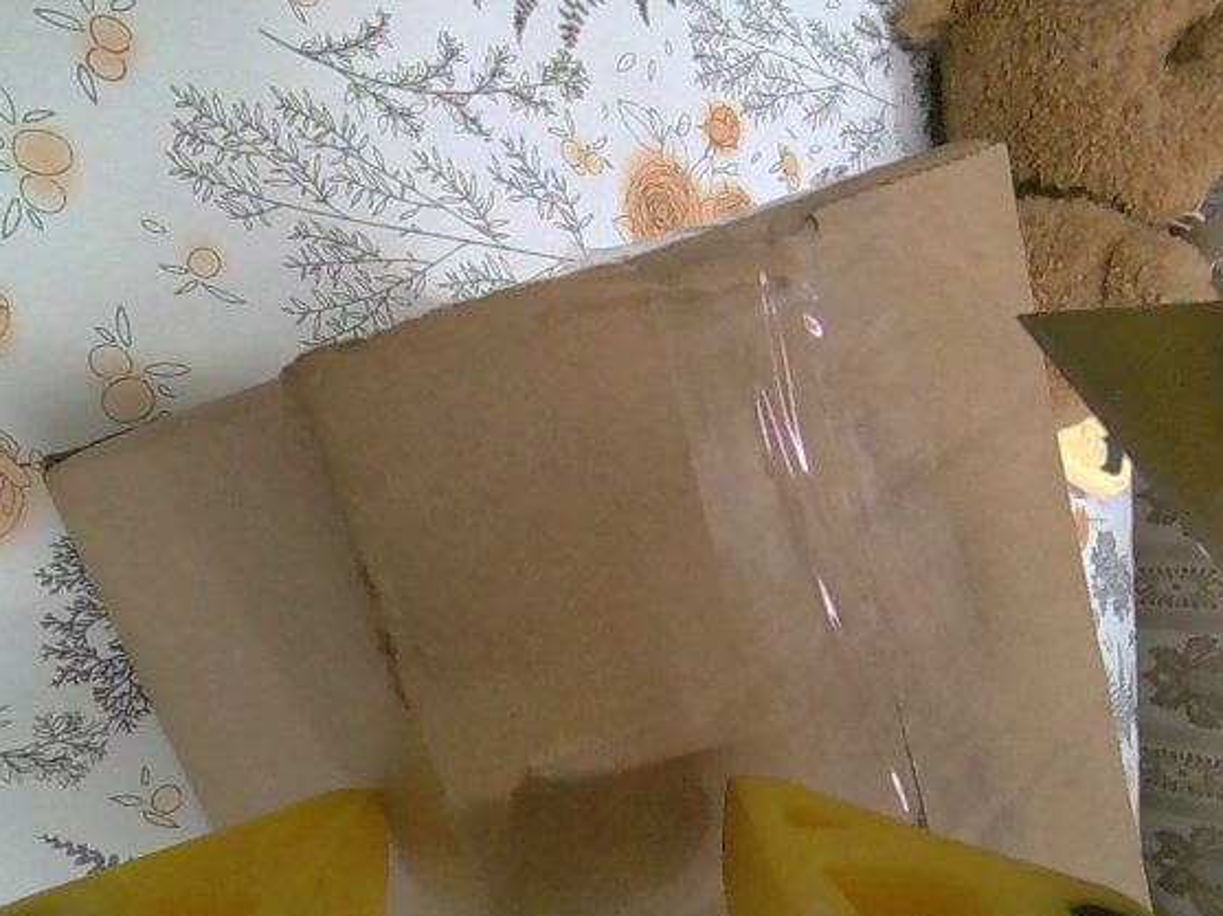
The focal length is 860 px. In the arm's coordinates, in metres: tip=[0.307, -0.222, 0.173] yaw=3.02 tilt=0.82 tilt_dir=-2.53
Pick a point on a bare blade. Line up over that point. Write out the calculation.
Bare blade: at (1147, 367)
Spot straight below the gripper: (548, 824)
Error right in the picture ≈ 0.037 m
Error up in the picture ≈ 0.047 m
Picture right, in the arm's axes = (cos(yaw), sin(yaw)) = (cos(3.02), sin(3.02)) = (-0.993, 0.121)
Picture up, in the arm's axes = (-sin(yaw), cos(yaw)) = (-0.121, -0.993)
Move = error right · picture right + error up · picture up = 0.037 · (-0.993, 0.121) + 0.047 · (-0.121, -0.993) = (-0.042, -0.042) m
Target = tip + move = (0.307, -0.222) + (-0.042, -0.042) = (0.265, -0.264) m
Length of the move = √((-0.042)² + (-0.042)²) = 0.059 m
Lined up to begin with (within 0.02 m)? 0.059 ≥ 0.02, so no
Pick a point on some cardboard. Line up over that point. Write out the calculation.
Cardboard: at (552, 559)
Spot straight below the gripper: (548, 824)
Error right in the picture ≈ -0.005 m
Error up in the picture ≈ 0.030 m
Picture right, in the arm's axes = (cos(yaw), sin(yaw)) = (cos(3.02), sin(3.02)) = (-0.993, 0.121)
Picture up, in the arm's axes = (-sin(yaw), cos(yaw)) = (-0.121, -0.993)
Move = error right · picture right + error up · picture up = -0.005 · (-0.993, 0.121) + 0.030 · (-0.121, -0.993) = (0.001, -0.030) m
Target = tip + move = (0.307, -0.222) + (0.001, -0.030) = (0.308, -0.252) m
Length of the move = √(0.001² + (-0.030)²) = 0.030 m
Lined up to begin with (within 0.02 m)? 0.030 ≥ 0.02, so no
